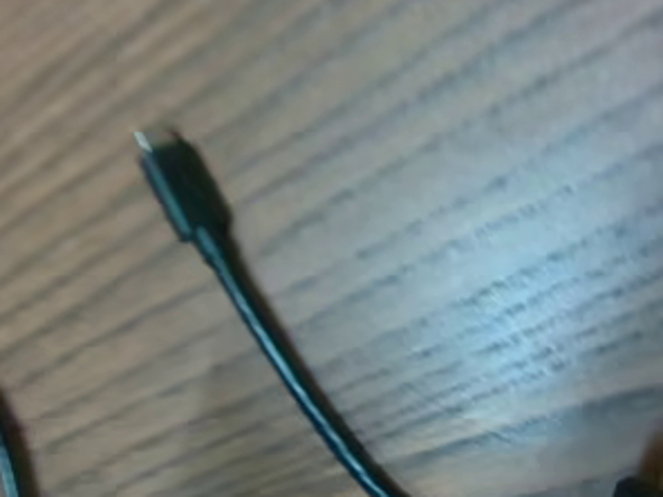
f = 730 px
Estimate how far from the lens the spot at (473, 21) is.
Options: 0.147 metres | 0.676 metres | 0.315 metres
0.147 metres
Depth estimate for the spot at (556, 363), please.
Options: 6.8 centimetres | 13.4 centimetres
13.4 centimetres
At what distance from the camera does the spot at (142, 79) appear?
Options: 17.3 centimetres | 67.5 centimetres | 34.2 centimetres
17.3 centimetres
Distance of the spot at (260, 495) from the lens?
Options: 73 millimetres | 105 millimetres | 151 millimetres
151 millimetres
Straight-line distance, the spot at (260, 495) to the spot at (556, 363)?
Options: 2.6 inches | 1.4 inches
2.6 inches
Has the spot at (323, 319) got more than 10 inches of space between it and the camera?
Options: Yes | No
No
